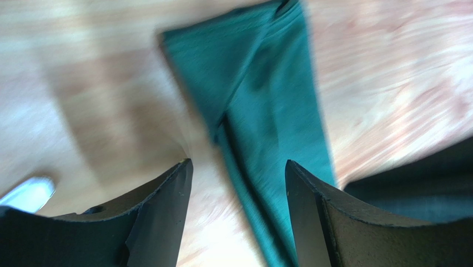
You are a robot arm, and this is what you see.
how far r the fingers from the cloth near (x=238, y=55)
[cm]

It's 7 centimeters.

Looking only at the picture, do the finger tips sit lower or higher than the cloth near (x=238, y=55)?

In the picture, the finger tips appear lower than the cloth near (x=238, y=55).

